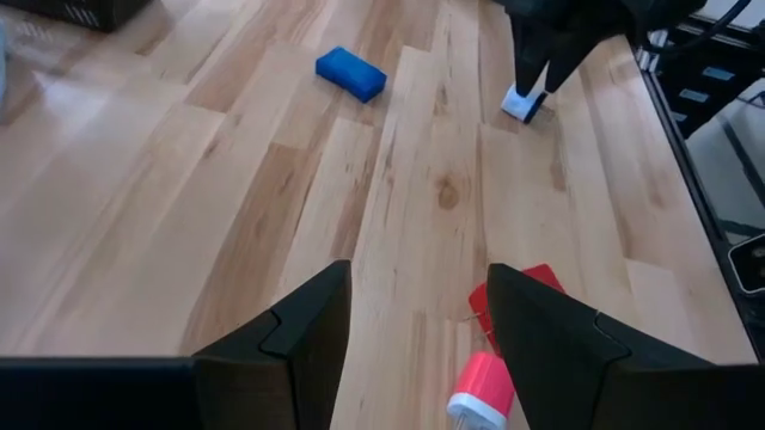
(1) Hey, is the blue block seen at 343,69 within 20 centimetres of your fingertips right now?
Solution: nope
